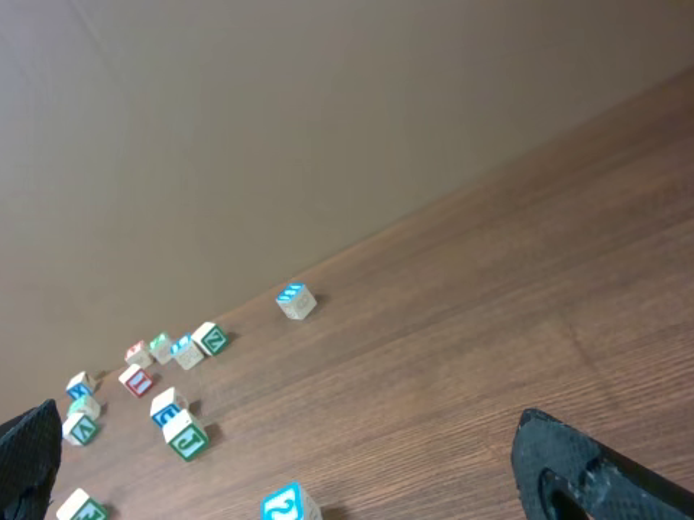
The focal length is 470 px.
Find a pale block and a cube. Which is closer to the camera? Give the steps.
Pale block: pixel (297, 302), depth ≈ 53.9 cm
Cube: pixel (184, 434), depth ≈ 43.9 cm
Compare the depths: 43.9 < 53.9
Answer: cube
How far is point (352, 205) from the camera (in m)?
0.613
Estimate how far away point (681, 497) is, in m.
0.060
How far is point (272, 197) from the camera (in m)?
0.615
